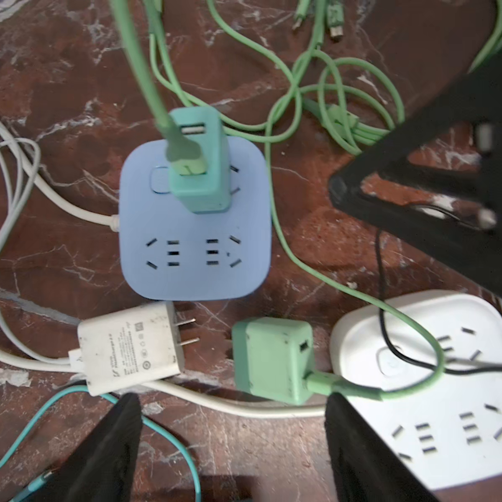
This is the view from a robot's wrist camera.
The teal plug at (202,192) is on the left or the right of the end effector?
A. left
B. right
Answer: A.
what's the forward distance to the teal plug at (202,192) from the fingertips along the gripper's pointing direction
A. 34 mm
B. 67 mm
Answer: B.
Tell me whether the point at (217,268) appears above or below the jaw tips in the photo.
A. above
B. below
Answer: A.
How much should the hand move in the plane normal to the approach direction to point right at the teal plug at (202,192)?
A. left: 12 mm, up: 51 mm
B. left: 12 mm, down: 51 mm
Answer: A.
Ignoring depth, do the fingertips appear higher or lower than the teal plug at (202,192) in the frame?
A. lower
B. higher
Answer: A.
